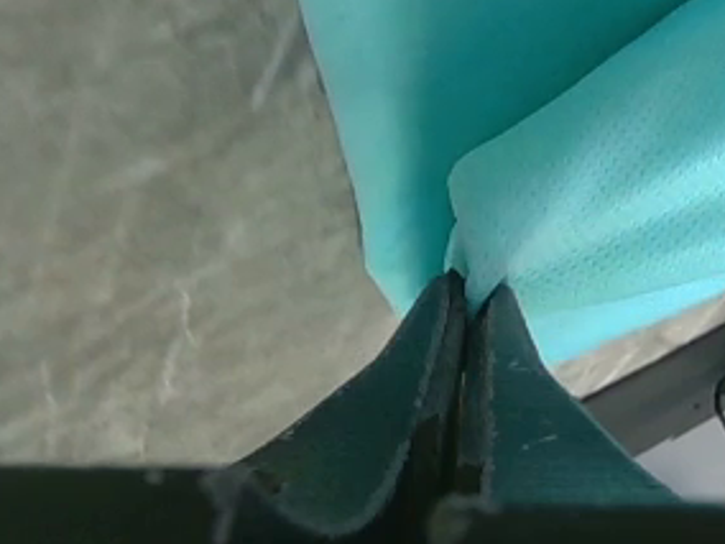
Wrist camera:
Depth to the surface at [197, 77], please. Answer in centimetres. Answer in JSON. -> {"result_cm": 19.1}
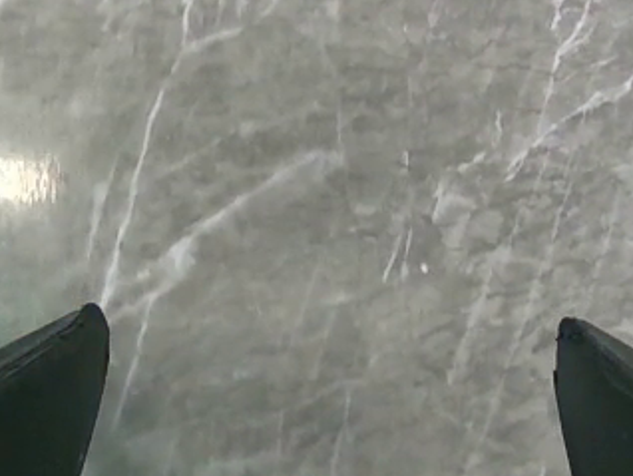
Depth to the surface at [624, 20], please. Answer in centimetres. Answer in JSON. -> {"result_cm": 43.6}
